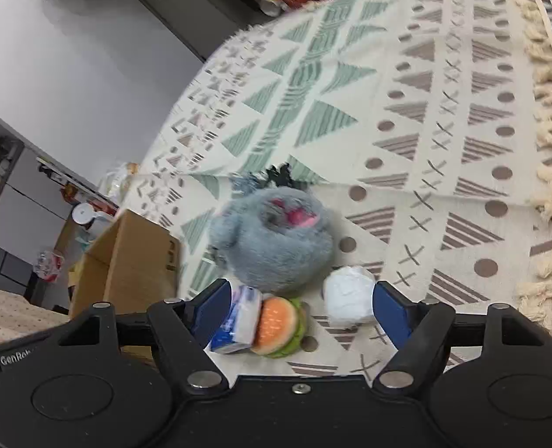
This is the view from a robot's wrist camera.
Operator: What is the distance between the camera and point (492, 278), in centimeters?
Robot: It's 18.2 cm away.
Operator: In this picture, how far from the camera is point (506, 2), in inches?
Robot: Its depth is about 10.2 in.
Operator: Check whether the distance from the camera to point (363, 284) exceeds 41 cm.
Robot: No
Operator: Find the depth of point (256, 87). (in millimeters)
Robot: 512 mm or so.
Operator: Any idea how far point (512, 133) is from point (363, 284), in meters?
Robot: 0.181 m or so.
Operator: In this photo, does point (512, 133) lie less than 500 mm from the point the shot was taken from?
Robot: Yes
